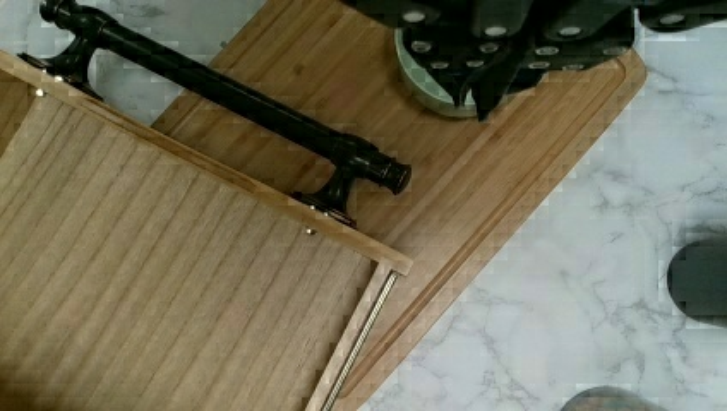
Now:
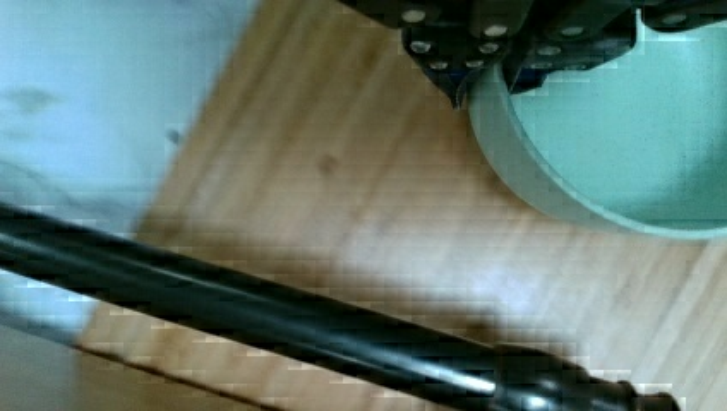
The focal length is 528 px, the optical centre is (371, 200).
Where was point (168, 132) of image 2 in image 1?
[221, 42]
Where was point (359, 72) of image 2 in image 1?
[324, 27]
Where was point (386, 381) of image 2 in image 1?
[298, 140]
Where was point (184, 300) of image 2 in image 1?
[221, 92]
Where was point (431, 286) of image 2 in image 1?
hidden
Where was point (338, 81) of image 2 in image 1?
[313, 29]
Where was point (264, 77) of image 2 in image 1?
[276, 20]
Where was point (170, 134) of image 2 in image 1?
[222, 43]
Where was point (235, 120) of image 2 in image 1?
[257, 39]
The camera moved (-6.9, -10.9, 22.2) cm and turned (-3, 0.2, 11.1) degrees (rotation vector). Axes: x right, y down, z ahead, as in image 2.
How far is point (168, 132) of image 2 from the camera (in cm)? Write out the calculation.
In image 1: (221, 42)
Lens distortion: small
Corrected for the turn = (221, 42) rotated by (3, -0.2, -11.1) degrees = (186, 44)
Parallax in y = 44 - 132 = -88 px
Pixels from centre = 44 - 200 = -156 px
Depth = (focal length * move down - pixels from centre * move ahead) / parallax = (528 * (-10.9) - (-156) * 22.2) / (-88) = (-5755.2 - (-3463.2)) / (-88) = -2292 / (-88) = 26.0 cm
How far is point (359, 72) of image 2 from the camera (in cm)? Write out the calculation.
In image 1: (324, 27)
Lens distortion: small
Corrected for the turn = (324, 27) rotated by (3, -0.2, -11.1) degrees = (286, 9)
Parallax in x = 286 - 359 = -73 px
Pixels from centre = 286 - 371 = -85 px
Depth = (focal length * move right - pixels from centre * move ahead) / parallax = (528 * (-6.9) - (-85) * 22.2) / (-73) = (-3643.2 - (-1887)) / (-73) = -1756.2 / (-73) = 24.1 cm
